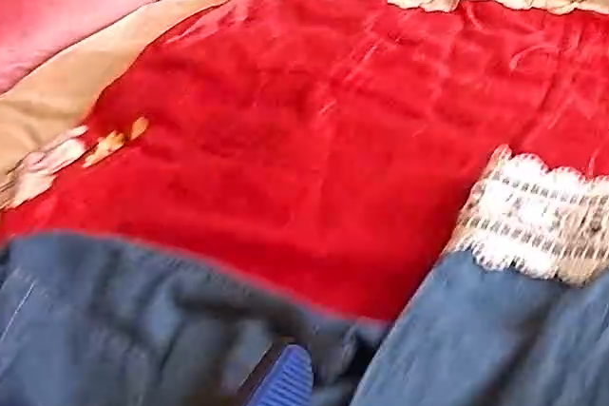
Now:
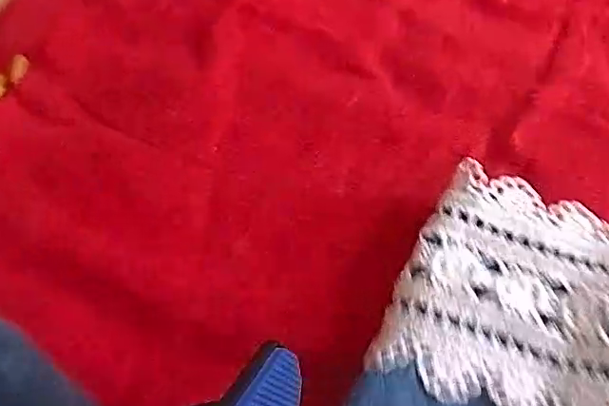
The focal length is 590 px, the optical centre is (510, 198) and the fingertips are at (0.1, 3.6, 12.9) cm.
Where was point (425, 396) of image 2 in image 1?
[477, 266]
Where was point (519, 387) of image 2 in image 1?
[534, 262]
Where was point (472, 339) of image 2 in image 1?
[505, 239]
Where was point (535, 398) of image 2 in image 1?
[544, 267]
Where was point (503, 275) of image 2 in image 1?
[522, 207]
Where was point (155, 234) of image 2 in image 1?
[281, 217]
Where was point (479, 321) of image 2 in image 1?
[509, 230]
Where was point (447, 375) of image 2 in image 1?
[491, 256]
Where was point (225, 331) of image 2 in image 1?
[342, 261]
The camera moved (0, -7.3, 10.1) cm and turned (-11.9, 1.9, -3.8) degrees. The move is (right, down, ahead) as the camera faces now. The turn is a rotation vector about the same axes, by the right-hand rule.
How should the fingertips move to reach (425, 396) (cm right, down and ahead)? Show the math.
Same point in image 1: (477, 266)
Lens distortion: small
Without the rotation = (477, 266) rotated by (11.9, -1.9, 3.8) degrees = (457, 140)
Shift in y = 140 - 396 = -256 px
Pixels from centre = 140 - 198 = -58 px
Depth = (focal length · move down - pixels from centre · move ahead) / shift = (590 · (-7.3) - (-58) · 10.1) / (-256) = (-4307 - (-585.8)) / (-256) = -3721.2 / (-256) = 14.5 cm
Right of the camera ≈ -2.2 cm
Down from the camera ≈ 5.1 cm
From the fingertips = (right, down, depth) - fingertips = (-2.2, 5.1, 14.5) - (0.1, 3.6, 12.9) = (-2.3, 1.5, 1.6) cm
Between the fingers? no
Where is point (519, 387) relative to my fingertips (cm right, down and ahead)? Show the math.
Same point in image 1: (534, 262)
Lens distortion: small
Without the rotation = (534, 262) rotated by (11.9, -1.9, 3.8) degrees = (514, 140)
Shift in y = 140 - 387 = -247 px
Pixels from centre = 140 - 198 = -58 px
Depth = (focal length · move down - pixels from centre · move ahead) / shift = (590 · (-7.3) - (-58) · 10.1) / (-247) = (-4307 - (-585.8)) / (-247) = -3721.2 / (-247) = 15.1 cm
Right of the camera ≈ 0.2 cm
Down from the camera ≈ 5.0 cm
From the fingertips = (right, down, depth) - fingertips = (0.2, 5.0, 15.1) - (0.1, 3.6, 12.9) = (0.1, 1.4, 2.2) cm
Between the fingers? no
